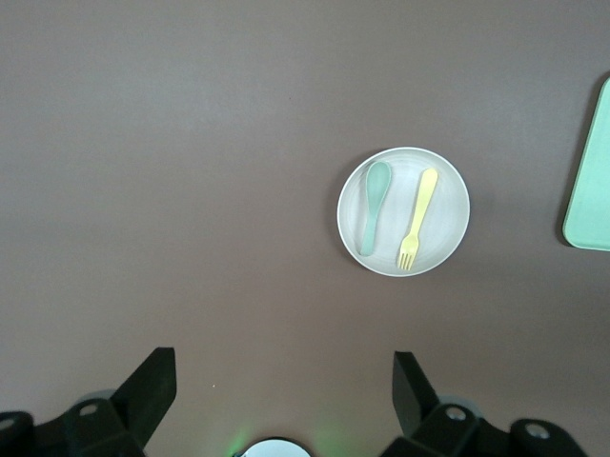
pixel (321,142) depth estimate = 55.9 cm
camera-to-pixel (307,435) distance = 68.1 cm
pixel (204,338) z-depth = 64.1 cm
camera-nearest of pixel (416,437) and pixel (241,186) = pixel (416,437)
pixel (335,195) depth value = 57.8 cm
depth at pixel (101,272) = 61.8 cm
